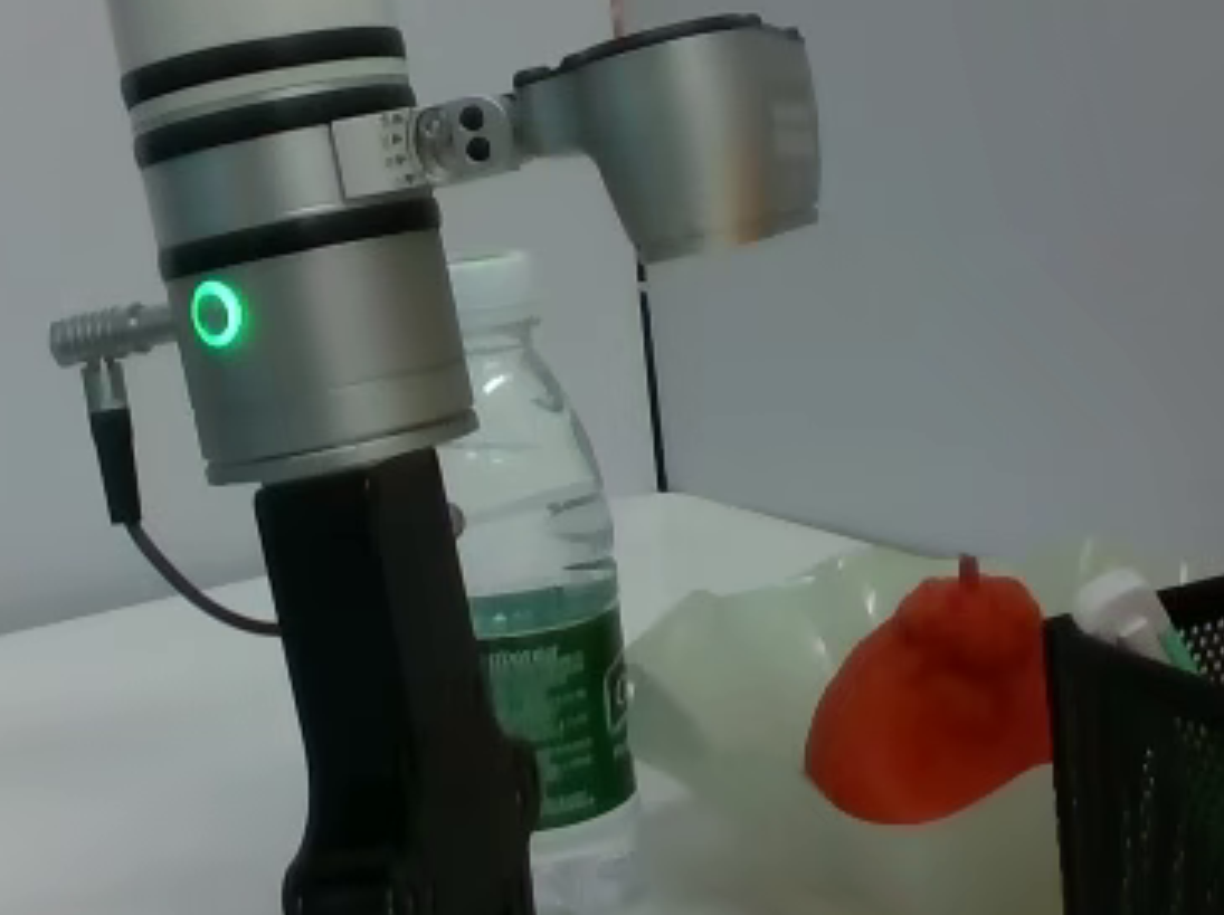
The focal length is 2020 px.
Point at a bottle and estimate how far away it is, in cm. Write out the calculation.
Location: (524, 477)
Opposite edges: (479, 260), (610, 910)
Size in pixels = sqrt((610 - 479)^2 + (910 - 260)^2) = 663 px
True size ≈ 17.9 cm
Distance = focal length * true size / size in pixels = 2020 * 17.9 / 663 = 54.5 cm
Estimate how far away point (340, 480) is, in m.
0.38
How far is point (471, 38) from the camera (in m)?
0.98
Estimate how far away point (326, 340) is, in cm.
37.1
